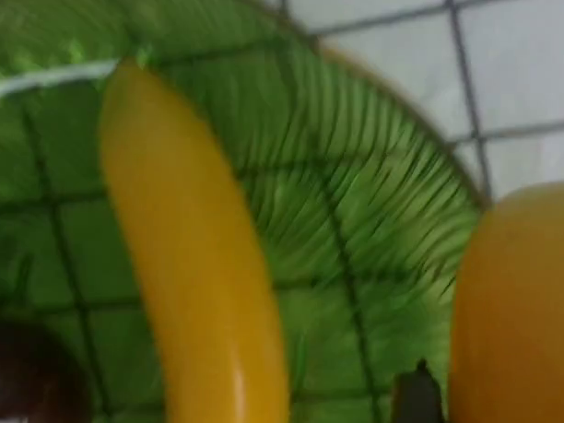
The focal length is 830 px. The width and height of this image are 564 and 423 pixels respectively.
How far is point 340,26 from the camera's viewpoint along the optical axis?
0.240 metres

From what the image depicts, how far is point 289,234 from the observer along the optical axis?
0.845 feet

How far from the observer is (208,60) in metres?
0.250

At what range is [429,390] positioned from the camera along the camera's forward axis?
103 millimetres

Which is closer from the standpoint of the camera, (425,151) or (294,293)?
(425,151)

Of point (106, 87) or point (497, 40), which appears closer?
point (497, 40)

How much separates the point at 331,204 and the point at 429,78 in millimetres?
47

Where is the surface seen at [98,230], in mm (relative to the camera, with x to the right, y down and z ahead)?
(-60, 6, 278)

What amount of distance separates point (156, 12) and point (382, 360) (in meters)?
0.124

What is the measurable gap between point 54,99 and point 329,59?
0.092 m

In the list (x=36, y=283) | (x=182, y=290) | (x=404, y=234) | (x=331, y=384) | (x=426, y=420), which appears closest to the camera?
(x=426, y=420)

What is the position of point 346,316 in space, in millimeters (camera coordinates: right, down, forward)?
(20, 33, 257)

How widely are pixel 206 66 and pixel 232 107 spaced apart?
14 millimetres

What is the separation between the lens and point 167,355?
226 millimetres

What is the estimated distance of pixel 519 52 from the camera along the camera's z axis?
22.6 cm

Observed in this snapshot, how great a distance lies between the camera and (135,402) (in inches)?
11.31

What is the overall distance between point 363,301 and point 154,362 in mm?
77

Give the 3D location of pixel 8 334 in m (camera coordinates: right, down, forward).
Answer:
(-0.085, 0.038, 0.264)

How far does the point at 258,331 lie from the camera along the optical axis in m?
0.223

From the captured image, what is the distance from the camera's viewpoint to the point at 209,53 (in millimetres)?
249

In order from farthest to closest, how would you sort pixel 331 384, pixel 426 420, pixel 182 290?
pixel 331 384, pixel 182 290, pixel 426 420

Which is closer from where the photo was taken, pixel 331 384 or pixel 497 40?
pixel 497 40

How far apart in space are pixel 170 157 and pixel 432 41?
0.260 ft
